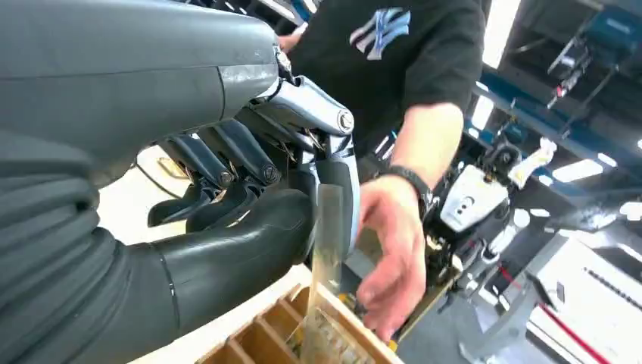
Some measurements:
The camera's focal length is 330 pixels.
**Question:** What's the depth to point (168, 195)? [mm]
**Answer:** I'd say 533mm.

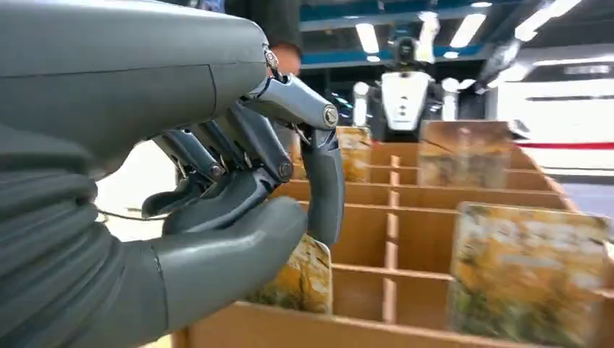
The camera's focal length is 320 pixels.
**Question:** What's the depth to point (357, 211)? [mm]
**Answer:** I'd say 189mm.

